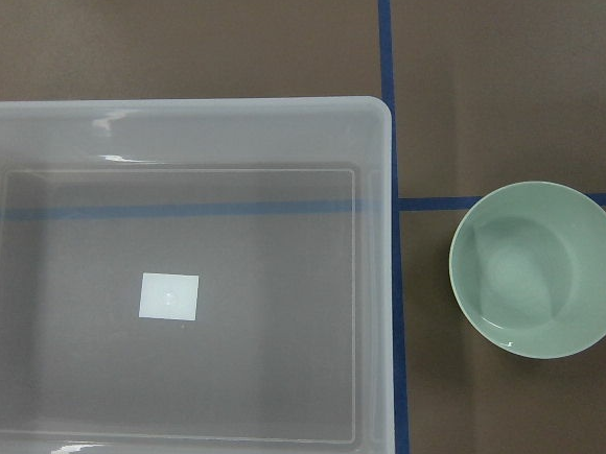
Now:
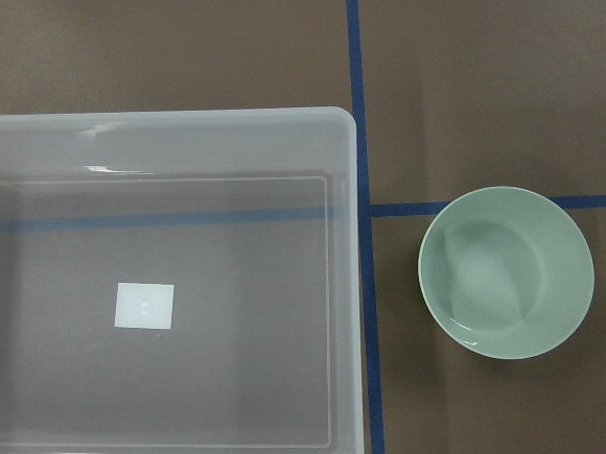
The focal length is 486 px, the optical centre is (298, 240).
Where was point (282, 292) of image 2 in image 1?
[308, 286]
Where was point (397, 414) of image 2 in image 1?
[423, 412]
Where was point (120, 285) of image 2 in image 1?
[145, 275]
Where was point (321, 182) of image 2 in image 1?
[349, 174]
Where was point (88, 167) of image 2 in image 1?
[113, 156]
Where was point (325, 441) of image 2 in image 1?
[349, 437]
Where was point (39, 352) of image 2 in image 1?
[63, 340]
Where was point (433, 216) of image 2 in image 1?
[464, 211]
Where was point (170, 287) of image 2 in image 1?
[195, 278]
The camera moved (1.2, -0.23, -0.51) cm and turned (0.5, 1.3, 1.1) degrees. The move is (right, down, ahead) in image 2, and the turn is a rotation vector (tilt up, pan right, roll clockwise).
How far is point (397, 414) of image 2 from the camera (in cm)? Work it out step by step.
In image 1: (423, 412)
Lens distortion: small
With the camera's turn undone = (423, 412) rotated by (-0.5, -1.3, -1.1) degrees = (415, 413)
Shift in x = 415 - 397 = 18 px
Pixels from centre = 415 - 298 = 117 px
Depth = (focal length * move right - pixels from centre * move ahead) / shift = (486 * 1.2 - 117 * (-0.51)) / 18 = (583.2 - (-59.67)) / 18 = 642.87 / 18 = 35.7 cm
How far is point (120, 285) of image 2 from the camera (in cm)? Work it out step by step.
In image 1: (145, 275)
Lens distortion: small
With the camera's turn undone = (145, 275) rotated by (-0.5, -1.3, -1.1) degrees = (133, 283)
Shift in x = 133 - 120 = 13 px
Pixels from centre = 133 - 298 = -165 px
Depth = (focal length * move right - pixels from centre * move ahead) / shift = (486 * 1.2 - (-165) * (-0.51)) / 13 = (583.2 - 84.15) / 13 = 499.05 / 13 = 38.4 cm
